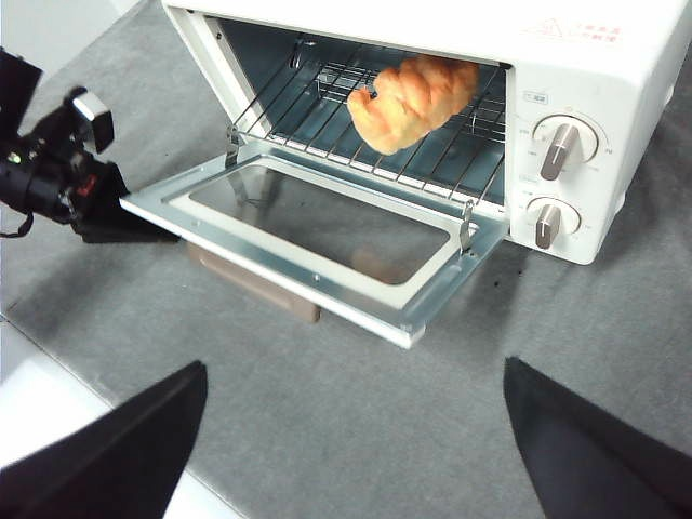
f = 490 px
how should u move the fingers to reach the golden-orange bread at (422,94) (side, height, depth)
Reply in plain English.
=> My fingers reach the golden-orange bread at (422,94) once I move 5.0 centimeters to the right, 5.4 centimeters up and 27.8 centimeters forward.
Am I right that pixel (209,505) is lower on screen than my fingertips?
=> Yes.
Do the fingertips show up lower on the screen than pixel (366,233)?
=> Yes.
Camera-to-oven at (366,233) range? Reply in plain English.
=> The camera sees the oven at (366,233) at a depth of 47.7 centimeters.
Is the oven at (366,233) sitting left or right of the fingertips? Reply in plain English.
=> The oven at (366,233) lies to the gripper's right.
